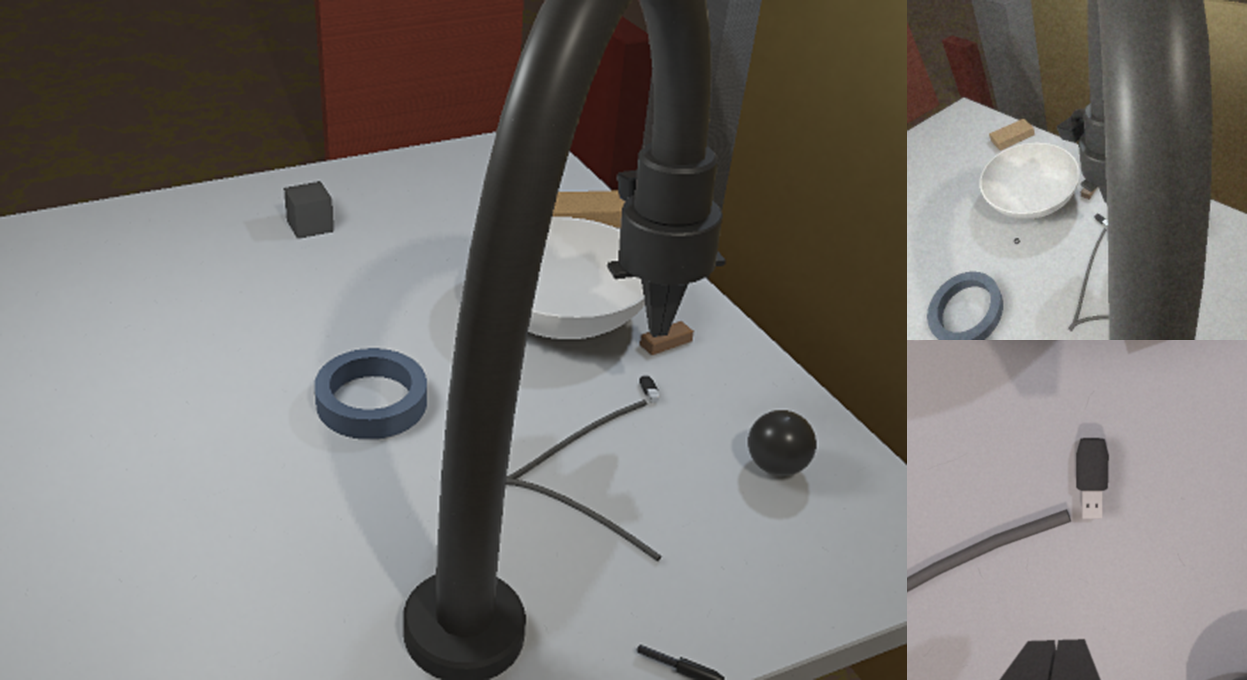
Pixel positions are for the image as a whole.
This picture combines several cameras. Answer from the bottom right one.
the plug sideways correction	right: 0.01 metres
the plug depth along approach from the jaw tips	0.08 metres
